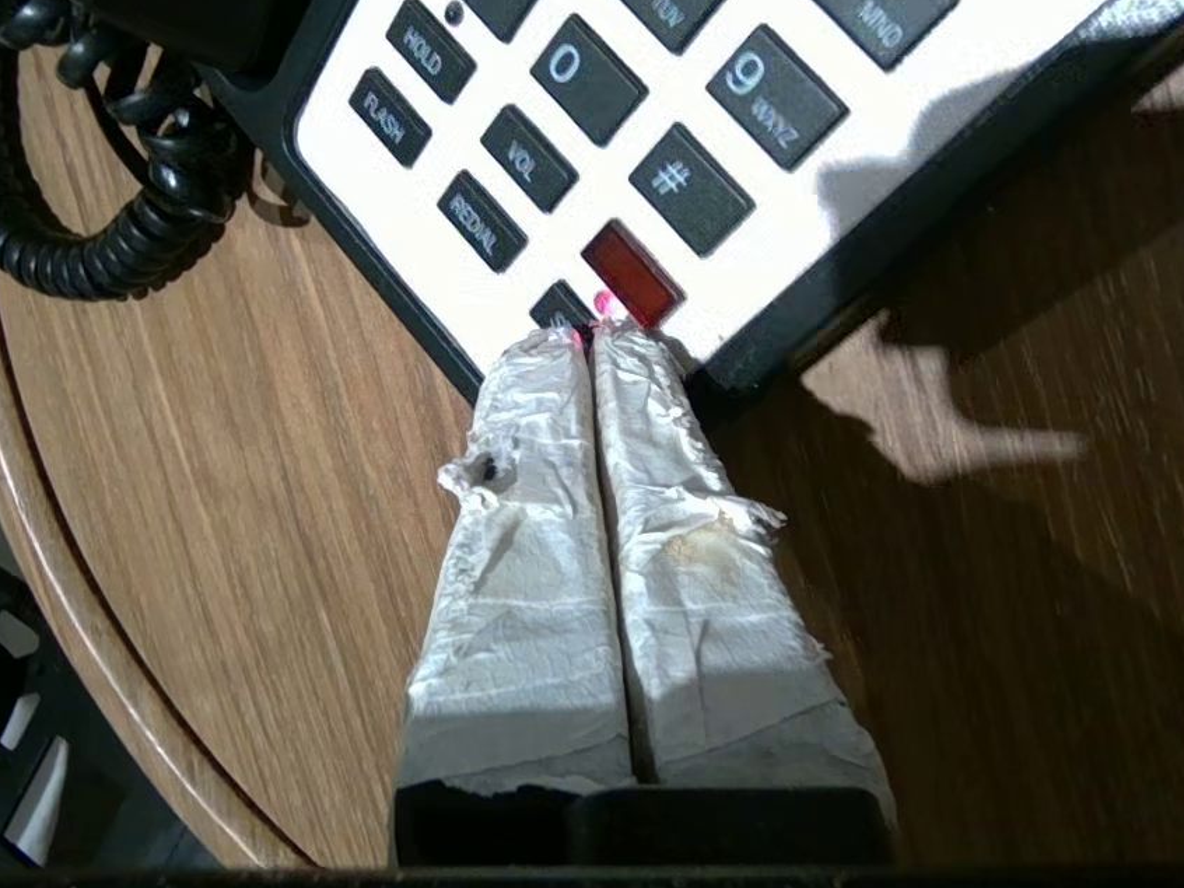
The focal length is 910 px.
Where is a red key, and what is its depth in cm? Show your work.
Pixel: (634, 272)
Opposite edges: (596, 235), (667, 316)
Size in the image = √((667 − 596)² + (316 − 235)²) = 108 px
Actual size ≈ 1.5 cm
Distance from the camera = focal length × actual size / size in the image = 910 × 1.5 / 108 = 12.6 cm
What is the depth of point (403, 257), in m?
0.15
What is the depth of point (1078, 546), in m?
0.14
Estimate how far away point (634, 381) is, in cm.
10.9
